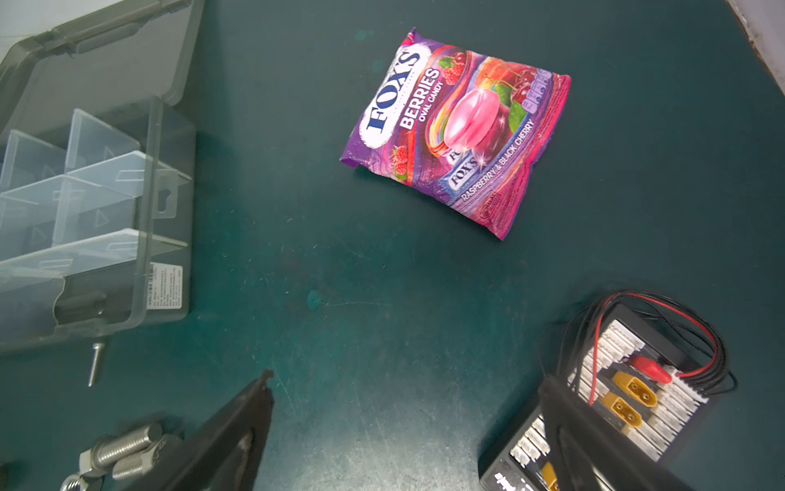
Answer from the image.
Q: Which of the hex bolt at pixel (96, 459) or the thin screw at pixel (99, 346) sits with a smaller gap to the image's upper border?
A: the thin screw
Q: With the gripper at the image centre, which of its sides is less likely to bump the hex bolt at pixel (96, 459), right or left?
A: right
